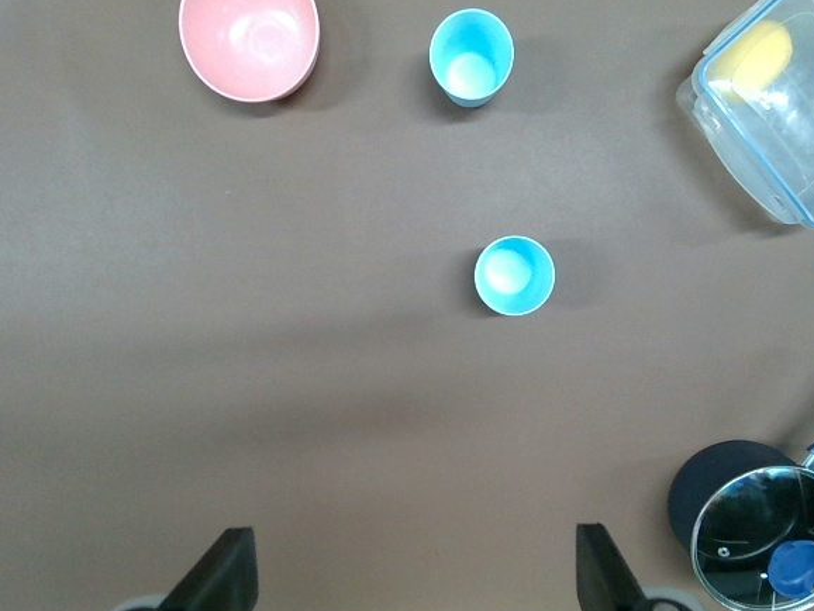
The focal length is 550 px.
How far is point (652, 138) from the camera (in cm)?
57.3
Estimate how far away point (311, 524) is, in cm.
66.2
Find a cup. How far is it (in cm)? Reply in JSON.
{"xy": [471, 49], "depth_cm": 55.4}
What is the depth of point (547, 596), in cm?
67.2
